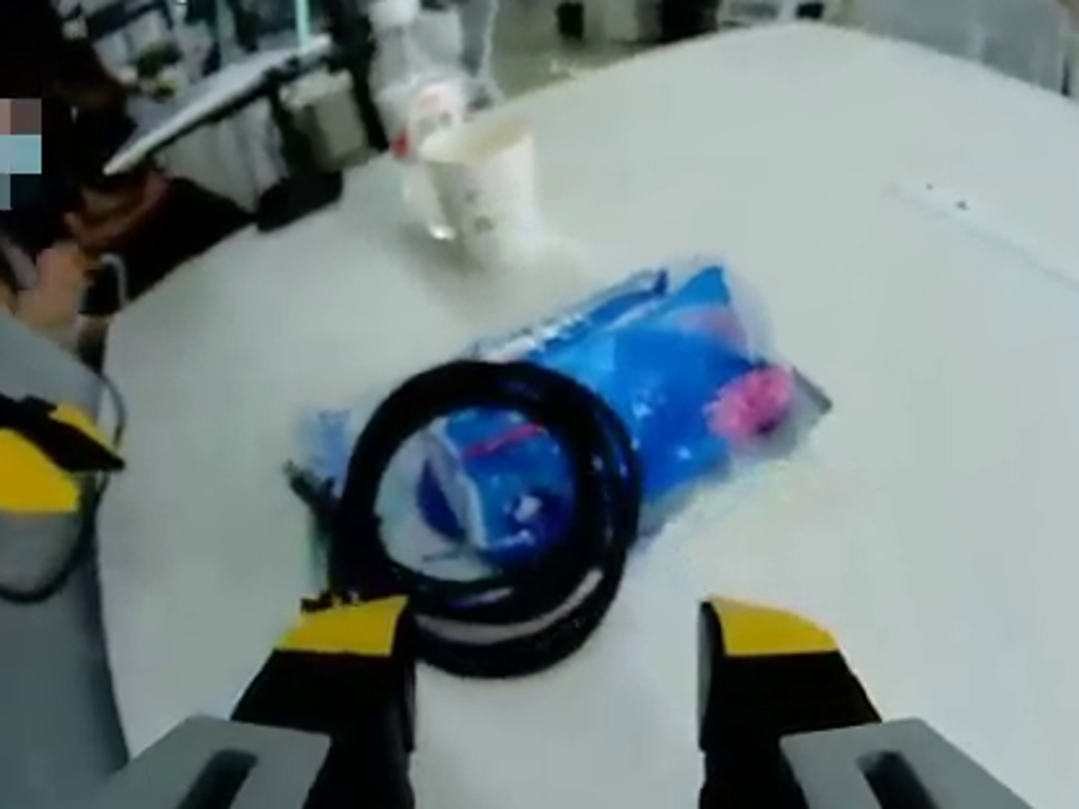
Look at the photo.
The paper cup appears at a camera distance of 285 mm.
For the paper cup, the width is 56 mm.
